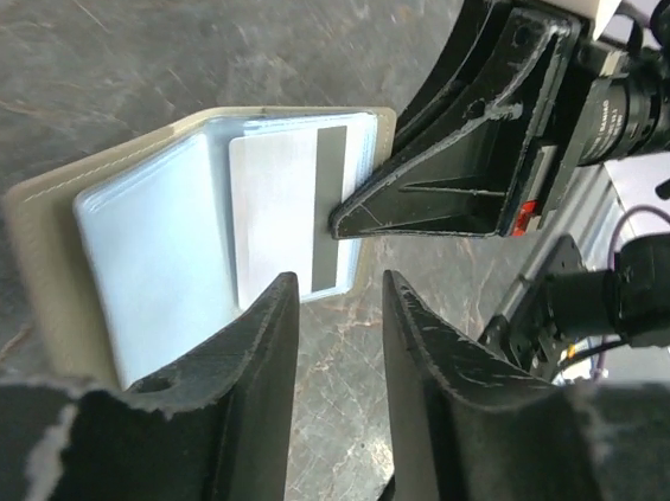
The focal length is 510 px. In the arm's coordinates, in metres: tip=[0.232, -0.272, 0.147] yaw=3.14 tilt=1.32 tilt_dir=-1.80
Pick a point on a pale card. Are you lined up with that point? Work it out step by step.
Pale card: at (287, 204)
Where the gripper would land if it went straight down: (156, 331)
Gap right in the picture ≈ 0.016 m
Gap up in the picture ≈ 0.045 m
Picture right, in the arm's axes = (cos(yaw), sin(yaw)) = (cos(3.14), sin(3.14)) = (-1.000, 0.002)
Picture up, in the arm's axes = (-sin(yaw), cos(yaw)) = (-0.002, -1.000)
Move = gap right × picture right + gap up × picture up = 0.016 × (-1.000, 0.002) + 0.045 × (-0.002, -1.000) = (-0.016, -0.045) m
Goal = tip + move = (0.232, -0.272) + (-0.016, -0.045) = (0.216, -0.317) m
Length of the move = √((-0.016)² + (-0.045)²) = 0.048 m
Lined up (within 0.02 m)? 0.048 ≥ 0.02, so no
